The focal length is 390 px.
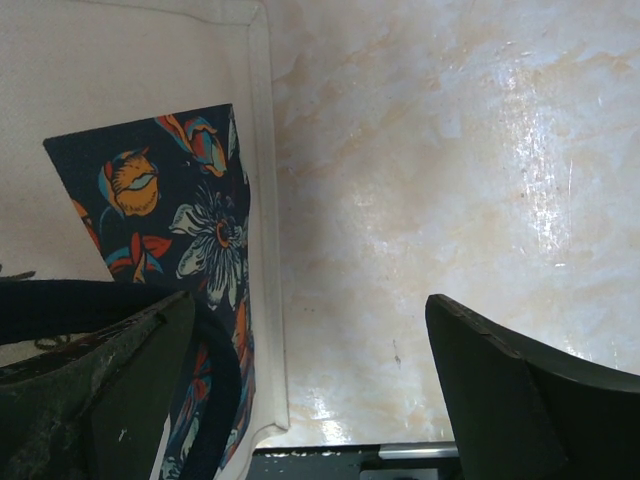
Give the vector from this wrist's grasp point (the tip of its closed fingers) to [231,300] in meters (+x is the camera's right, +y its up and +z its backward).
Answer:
(-0.047, -0.013, -0.077)

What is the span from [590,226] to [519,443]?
0.629ft

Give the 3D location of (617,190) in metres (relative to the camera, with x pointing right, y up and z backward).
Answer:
(0.166, 0.029, -0.216)

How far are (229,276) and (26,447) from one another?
6.18 inches

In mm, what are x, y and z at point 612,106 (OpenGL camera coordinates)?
(153, 71, -203)

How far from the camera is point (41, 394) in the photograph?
0.07 m

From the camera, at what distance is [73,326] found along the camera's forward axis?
0.11m

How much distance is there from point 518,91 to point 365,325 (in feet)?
0.60

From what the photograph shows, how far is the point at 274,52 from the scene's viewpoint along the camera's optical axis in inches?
9.41

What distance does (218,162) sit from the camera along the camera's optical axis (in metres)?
0.21

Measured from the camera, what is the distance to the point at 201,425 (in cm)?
19.9

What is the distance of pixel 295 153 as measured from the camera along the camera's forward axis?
0.851 feet

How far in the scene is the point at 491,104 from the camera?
0.22m

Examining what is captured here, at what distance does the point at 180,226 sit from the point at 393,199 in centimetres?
13.8

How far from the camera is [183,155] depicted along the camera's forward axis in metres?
0.18

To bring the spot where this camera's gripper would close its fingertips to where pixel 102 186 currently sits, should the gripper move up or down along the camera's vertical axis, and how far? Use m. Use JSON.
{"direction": "up", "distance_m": 0.040}

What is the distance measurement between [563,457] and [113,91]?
17.0 centimetres

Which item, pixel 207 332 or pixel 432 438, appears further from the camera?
pixel 432 438

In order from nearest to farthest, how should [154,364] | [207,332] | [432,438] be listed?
1. [154,364]
2. [207,332]
3. [432,438]

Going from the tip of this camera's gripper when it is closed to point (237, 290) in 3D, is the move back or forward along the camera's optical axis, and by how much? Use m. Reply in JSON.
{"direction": "forward", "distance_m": 0.091}

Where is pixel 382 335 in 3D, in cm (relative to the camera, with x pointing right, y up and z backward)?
(4.7, -6.9, -29.4)

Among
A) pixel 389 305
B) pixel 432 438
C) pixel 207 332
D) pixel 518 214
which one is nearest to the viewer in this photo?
pixel 207 332

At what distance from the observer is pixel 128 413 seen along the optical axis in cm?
9.7

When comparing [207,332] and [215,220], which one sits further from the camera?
[215,220]

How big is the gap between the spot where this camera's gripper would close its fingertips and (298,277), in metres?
0.15

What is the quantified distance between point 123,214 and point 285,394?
24.9 cm
